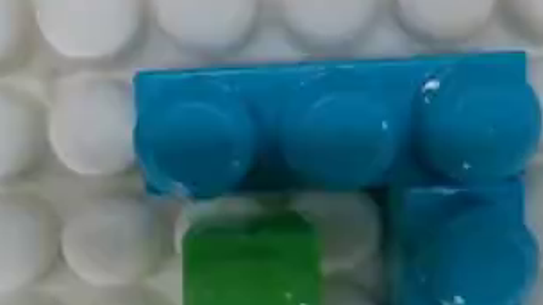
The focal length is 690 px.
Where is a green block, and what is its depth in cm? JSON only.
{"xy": [250, 270], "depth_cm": 13.2}
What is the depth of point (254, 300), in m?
0.131
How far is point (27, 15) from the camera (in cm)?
18.6
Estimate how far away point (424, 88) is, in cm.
16.0
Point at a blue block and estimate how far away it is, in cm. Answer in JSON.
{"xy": [417, 120], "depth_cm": 15.9}
